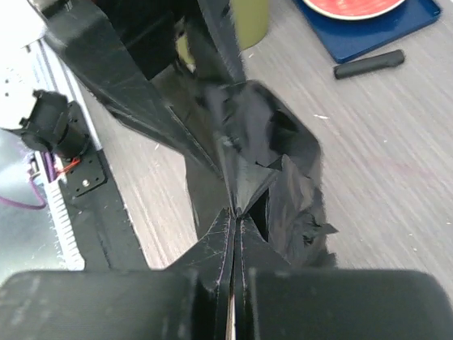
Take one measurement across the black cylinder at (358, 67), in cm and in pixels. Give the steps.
Actual span ≈ 12.4 cm
Edges: (333, 74), (404, 56)
Span in the image = √((404 − 333)² + (74 − 56)²) = 73 px
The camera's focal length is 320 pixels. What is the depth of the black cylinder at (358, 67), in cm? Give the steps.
Depth = focal length × actual span / span in the image = 320 × 12.4 / 73 = 54.4 cm
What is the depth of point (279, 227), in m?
0.16
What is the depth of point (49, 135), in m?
0.49
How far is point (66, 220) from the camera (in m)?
0.56
